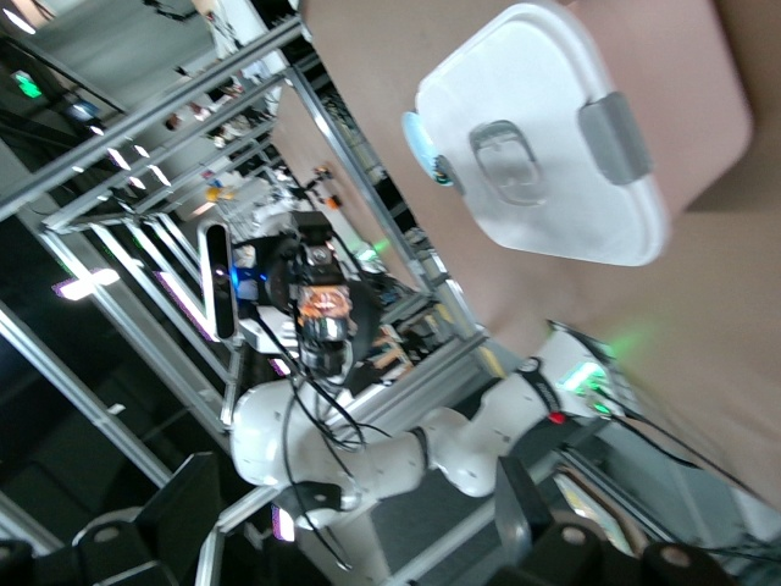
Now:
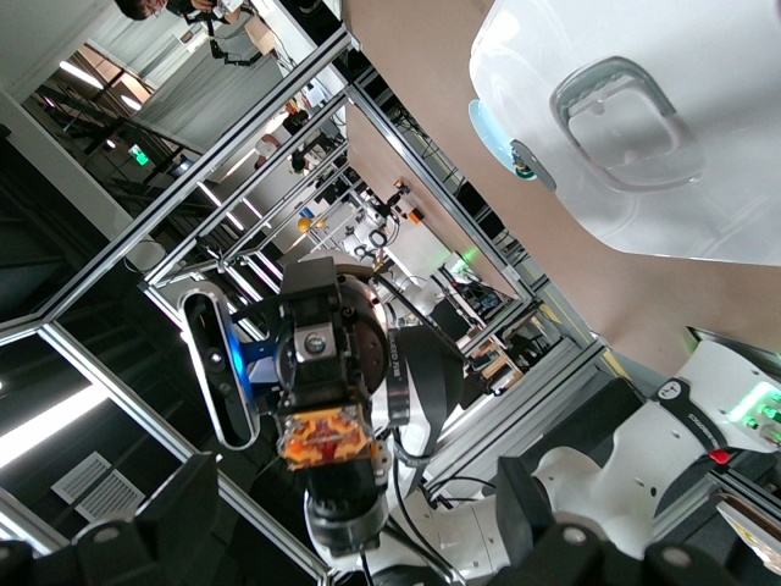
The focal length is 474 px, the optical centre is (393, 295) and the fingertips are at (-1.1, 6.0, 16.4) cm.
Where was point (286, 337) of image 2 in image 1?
[291, 255]
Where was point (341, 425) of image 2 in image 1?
[334, 297]
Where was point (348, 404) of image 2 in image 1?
[341, 285]
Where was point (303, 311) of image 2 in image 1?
[311, 237]
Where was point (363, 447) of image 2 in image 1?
[344, 311]
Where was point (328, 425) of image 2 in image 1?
[327, 297]
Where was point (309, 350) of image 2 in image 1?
[316, 259]
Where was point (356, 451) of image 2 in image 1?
[341, 313]
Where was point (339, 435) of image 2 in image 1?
[332, 303]
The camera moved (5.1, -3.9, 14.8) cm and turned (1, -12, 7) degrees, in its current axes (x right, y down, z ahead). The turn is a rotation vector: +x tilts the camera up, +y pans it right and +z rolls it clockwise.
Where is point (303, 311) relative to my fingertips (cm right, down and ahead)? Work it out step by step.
Same point in image 1: (311, 237)
Lens distortion: small
Without the rotation = (311, 237) rotated by (-1, 12, -7) degrees = (405, 250)
Parallax in x = 405 - 303 = 102 px
Pixels from centre = 405 - 393 = 12 px
Depth = (focal length · move right - pixels from centre · move ahead) / parallax = (474 · 5.1 - 12 · 14.8) / 102 = (2417.4 - 177.6) / 102 = 2239.8 / 102 = 22.0 cm
Right of the camera = (x - centre x) · depth / focal length = (303 - 393) · 22.0 / 474 = -4.2 cm
Down from the camera = (y - centre y) · depth / focal length = (311 - 295) · 22.0 / 474 = 0.7 cm
Offset = (right, down, depth) - fingertips = (-4.2, 0.7, 22.0) - (-1.1, 6.0, 16.4) = (-3.1, -5.3, 5.6) cm
If I closed now, would that point be between the fingertips? no
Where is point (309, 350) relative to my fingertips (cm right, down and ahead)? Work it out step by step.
Same point in image 1: (316, 259)
Lens distortion: small
Without the rotation = (316, 259) rotated by (-1, 12, -7) degrees = (412, 271)
Parallax in x = 412 - 309 = 103 px
Pixels from centre = 412 - 393 = 19 px
Depth = (focal length · move right - pixels from centre · move ahead) / parallax = (474 · 5.1 - 19 · 14.8) / 103 = (2417.4 - 281.2) / 103 = 2136.2 / 103 = 20.7 cm
Right of the camera = (x - centre x) · depth / focal length = (309 - 393) · 20.7 / 474 = -3.7 cm
Down from the camera = (y - centre y) · depth / focal length = (350 - 295) · 20.7 / 474 = 2.4 cm
Offset = (right, down, depth) - fingertips = (-3.7, 2.4, 20.7) - (-1.1, 6.0, 16.4) = (-2.6, -3.6, 4.3) cm
If I closed now, would that point be between the fingertips? no
